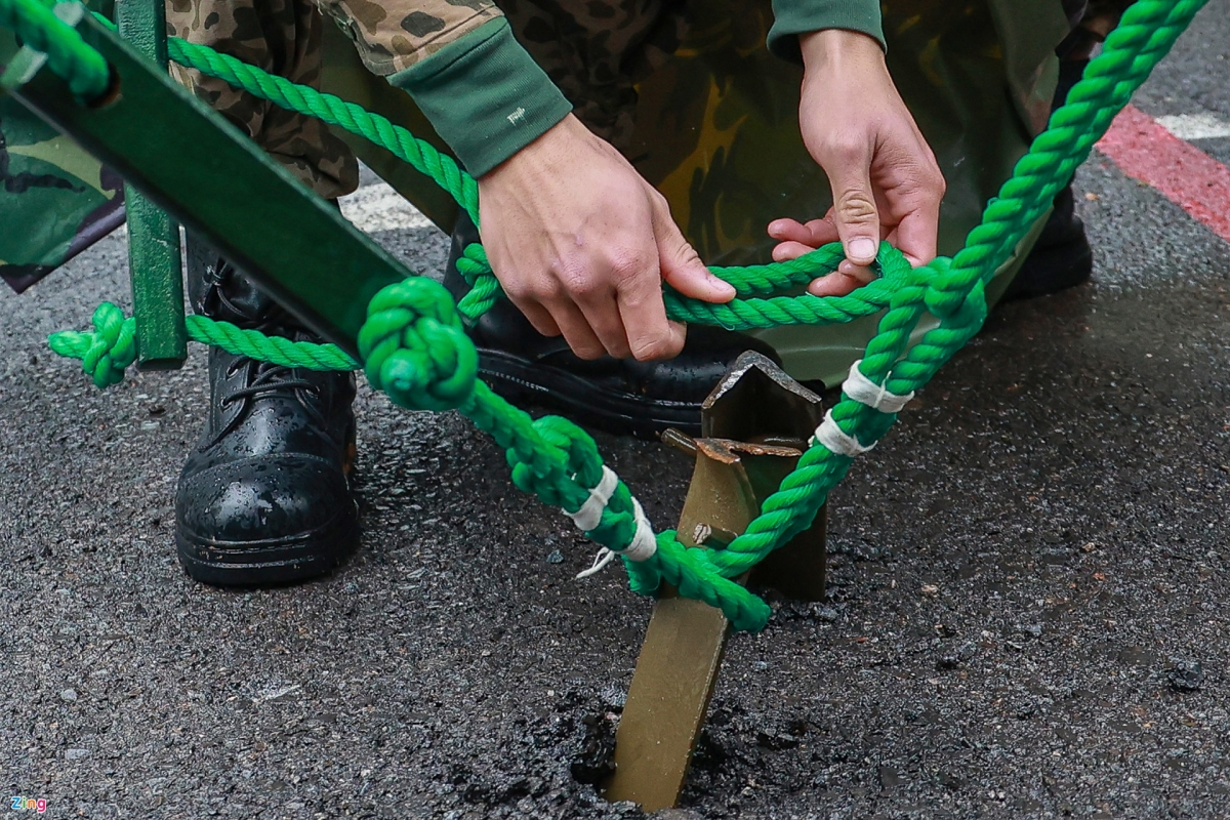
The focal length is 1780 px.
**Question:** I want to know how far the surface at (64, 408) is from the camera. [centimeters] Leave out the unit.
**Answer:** 146.0

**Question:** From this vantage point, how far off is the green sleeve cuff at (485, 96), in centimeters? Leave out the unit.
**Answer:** 97.3

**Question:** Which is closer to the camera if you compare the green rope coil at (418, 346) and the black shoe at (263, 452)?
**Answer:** green rope coil

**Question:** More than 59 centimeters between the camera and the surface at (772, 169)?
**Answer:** yep

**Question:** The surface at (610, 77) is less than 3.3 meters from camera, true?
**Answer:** yep

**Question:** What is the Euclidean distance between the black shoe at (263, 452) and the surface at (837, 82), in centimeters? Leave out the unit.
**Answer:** 47.1

